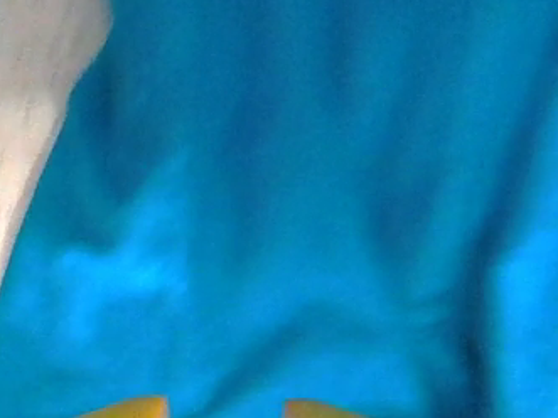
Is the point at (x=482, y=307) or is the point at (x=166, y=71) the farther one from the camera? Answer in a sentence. The point at (x=482, y=307) is deeper.
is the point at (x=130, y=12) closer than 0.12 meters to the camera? no
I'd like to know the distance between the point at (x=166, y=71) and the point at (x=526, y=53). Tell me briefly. Roughly 0.091 meters.
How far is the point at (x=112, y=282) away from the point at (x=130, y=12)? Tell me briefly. ~0.066 meters
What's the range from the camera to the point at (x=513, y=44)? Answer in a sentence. The depth is 0.170 meters.
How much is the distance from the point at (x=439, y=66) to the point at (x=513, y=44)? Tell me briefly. Estimated: 0.020 meters.
